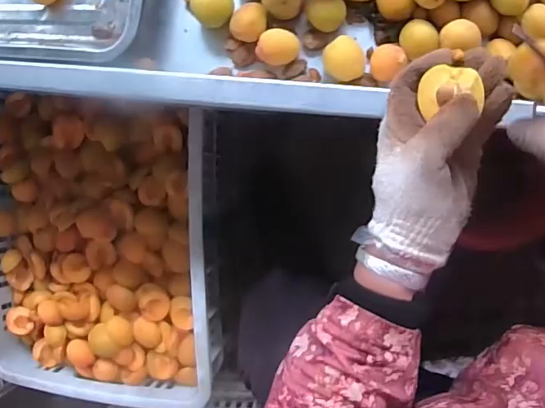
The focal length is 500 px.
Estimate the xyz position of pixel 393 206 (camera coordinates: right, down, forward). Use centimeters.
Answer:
(8.1, 0.2, 33.2)

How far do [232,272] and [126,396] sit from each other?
0.840 feet

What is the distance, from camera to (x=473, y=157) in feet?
1.143

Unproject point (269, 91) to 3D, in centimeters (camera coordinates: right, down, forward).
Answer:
(-0.3, -9.4, 41.4)

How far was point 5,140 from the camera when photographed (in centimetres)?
66.8

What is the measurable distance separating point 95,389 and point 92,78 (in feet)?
1.436

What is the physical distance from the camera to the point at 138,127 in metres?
0.670

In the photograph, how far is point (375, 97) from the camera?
1.363 ft

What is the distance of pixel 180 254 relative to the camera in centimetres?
65.9

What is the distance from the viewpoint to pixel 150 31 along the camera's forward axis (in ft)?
1.625

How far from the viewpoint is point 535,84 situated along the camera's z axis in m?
0.282

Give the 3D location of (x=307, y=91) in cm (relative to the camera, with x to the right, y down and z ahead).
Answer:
(2.9, -9.4, 41.1)

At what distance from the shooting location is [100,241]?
0.665 meters

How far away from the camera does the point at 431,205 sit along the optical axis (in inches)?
12.68

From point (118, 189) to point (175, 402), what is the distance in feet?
0.958
